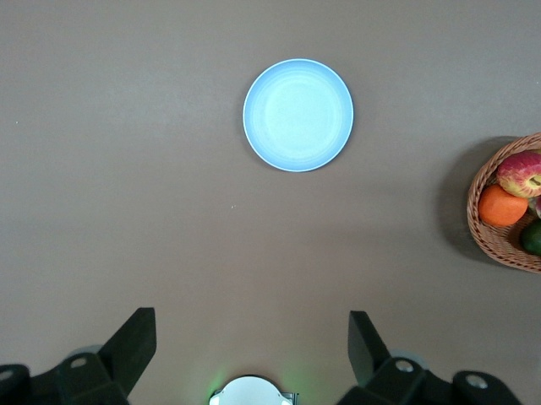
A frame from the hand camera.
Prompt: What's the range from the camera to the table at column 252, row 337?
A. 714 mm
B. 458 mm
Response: A

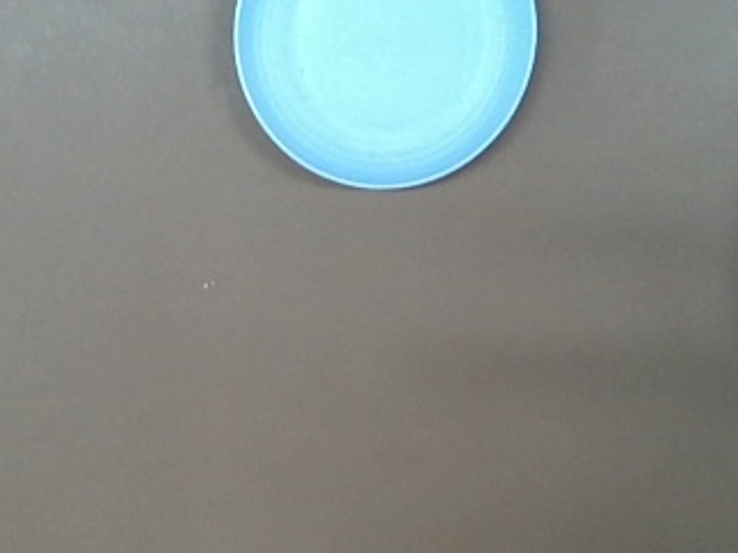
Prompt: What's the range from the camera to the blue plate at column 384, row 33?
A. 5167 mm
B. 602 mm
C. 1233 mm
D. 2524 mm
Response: B

